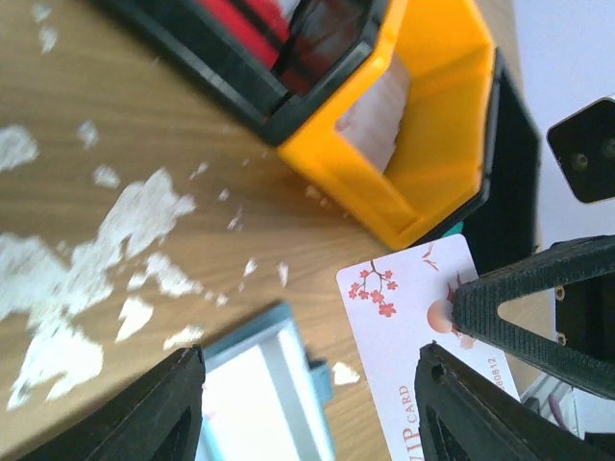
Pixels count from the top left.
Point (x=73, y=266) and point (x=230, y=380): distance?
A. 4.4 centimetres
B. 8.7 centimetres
B. 8.7 centimetres
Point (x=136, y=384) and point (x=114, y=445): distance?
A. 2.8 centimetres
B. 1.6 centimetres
B. 1.6 centimetres
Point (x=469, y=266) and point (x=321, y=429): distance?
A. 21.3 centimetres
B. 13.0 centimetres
B. 13.0 centimetres
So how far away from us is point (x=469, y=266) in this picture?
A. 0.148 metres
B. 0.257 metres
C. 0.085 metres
A. 0.148 metres
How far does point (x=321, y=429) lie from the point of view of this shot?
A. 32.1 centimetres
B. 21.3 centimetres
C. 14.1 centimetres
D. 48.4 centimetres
B. 21.3 centimetres
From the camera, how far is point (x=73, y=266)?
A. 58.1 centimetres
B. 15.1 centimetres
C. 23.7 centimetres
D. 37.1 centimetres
B. 15.1 centimetres
